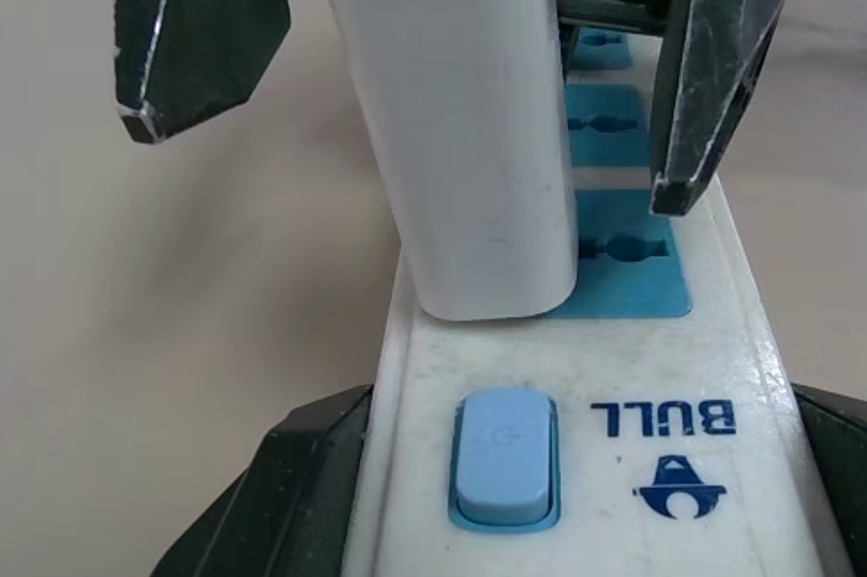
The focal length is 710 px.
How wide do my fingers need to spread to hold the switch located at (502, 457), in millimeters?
13 mm
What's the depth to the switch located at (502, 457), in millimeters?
86 mm or so.
